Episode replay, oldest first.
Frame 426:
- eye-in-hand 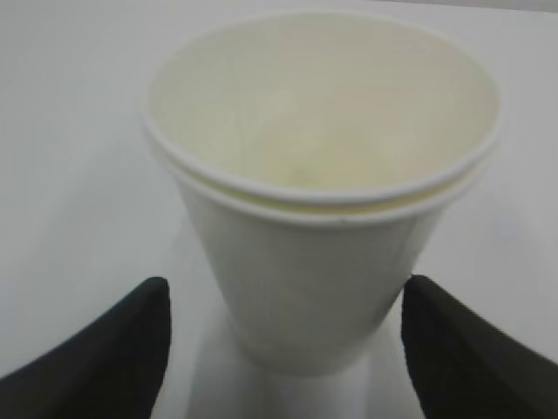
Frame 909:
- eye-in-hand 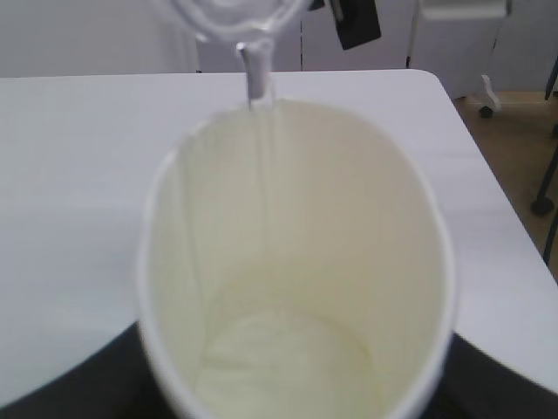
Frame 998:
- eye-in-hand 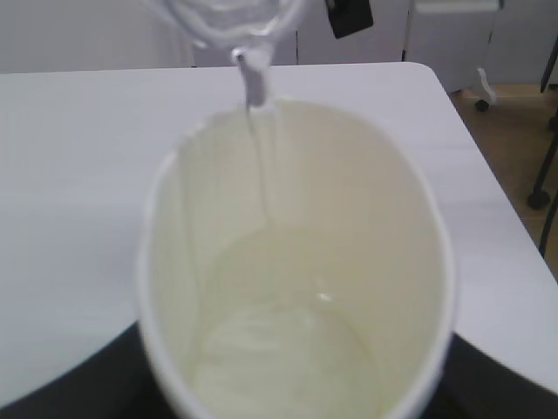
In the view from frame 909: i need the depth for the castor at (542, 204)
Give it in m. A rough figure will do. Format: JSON {"answer_m": 1.39}
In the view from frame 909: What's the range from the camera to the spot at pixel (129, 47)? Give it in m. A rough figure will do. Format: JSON {"answer_m": 1.07}
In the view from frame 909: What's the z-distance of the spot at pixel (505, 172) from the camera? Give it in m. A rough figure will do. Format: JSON {"answer_m": 1.58}
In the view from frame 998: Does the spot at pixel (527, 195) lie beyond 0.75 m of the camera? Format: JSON {"answer": true}
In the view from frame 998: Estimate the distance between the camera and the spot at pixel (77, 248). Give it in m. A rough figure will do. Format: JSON {"answer_m": 0.32}
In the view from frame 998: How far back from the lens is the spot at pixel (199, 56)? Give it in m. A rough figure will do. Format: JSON {"answer_m": 1.59}
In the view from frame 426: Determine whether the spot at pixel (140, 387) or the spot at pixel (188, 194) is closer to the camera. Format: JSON {"answer": "spot at pixel (140, 387)"}
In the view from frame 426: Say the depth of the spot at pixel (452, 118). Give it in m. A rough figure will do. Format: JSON {"answer_m": 0.24}
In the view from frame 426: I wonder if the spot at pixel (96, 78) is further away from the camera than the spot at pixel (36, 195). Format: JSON {"answer": true}
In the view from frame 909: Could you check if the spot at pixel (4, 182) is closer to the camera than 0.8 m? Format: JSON {"answer": true}
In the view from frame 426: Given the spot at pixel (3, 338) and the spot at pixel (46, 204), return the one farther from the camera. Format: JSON {"answer": "spot at pixel (46, 204)"}
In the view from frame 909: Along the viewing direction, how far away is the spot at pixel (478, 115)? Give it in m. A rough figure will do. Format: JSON {"answer_m": 1.89}
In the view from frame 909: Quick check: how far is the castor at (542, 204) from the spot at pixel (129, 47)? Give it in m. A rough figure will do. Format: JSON {"answer_m": 1.32}
